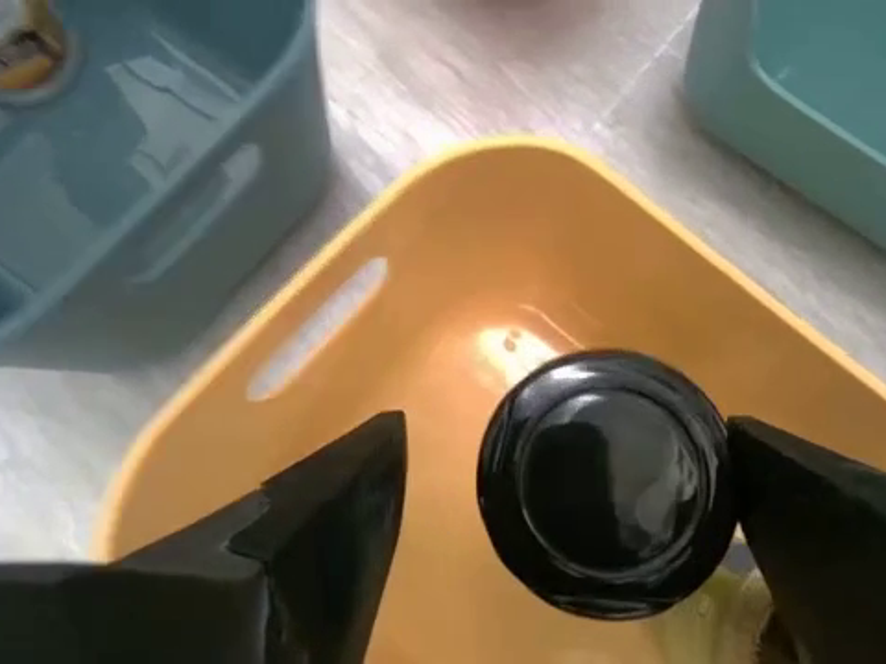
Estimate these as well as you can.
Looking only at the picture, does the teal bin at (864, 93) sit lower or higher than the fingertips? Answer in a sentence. The teal bin at (864, 93) is higher in the picture.
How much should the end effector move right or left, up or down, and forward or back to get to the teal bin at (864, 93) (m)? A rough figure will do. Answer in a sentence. Move the gripper 0.14 metres right, 0.06 metres up and 0.17 metres forward.
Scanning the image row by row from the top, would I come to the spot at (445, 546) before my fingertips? No.
